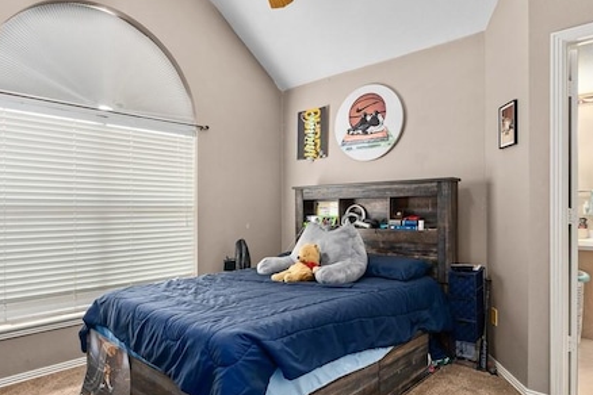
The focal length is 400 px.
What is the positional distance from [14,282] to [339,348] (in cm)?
238

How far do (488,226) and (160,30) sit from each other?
3.28 metres

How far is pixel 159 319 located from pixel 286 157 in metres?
3.05

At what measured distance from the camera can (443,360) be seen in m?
3.08

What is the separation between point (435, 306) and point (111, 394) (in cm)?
225

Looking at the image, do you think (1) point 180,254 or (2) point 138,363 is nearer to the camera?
(2) point 138,363

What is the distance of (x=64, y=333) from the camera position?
9.78 feet

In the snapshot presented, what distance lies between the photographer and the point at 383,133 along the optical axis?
12.9ft

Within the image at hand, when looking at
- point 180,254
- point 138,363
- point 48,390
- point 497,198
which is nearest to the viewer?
point 138,363

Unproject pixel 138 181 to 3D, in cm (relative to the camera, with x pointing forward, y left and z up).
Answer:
(354, 142, 14)

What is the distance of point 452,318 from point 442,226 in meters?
0.72

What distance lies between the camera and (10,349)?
269cm

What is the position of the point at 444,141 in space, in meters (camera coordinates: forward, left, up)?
(3.59, -1.28, 0.48)

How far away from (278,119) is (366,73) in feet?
3.89

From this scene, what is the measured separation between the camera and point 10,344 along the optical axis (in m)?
2.69

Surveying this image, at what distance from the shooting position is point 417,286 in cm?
291

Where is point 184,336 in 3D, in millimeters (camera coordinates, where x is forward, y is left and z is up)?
(1801, 517, -641)

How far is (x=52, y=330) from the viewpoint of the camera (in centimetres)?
291

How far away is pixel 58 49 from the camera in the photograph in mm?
3035

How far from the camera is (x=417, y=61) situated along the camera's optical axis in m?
3.76

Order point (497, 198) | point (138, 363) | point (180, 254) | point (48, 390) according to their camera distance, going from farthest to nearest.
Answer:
1. point (180, 254)
2. point (497, 198)
3. point (48, 390)
4. point (138, 363)

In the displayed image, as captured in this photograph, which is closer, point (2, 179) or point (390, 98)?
point (2, 179)

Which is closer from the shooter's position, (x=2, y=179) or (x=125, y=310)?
(x=125, y=310)
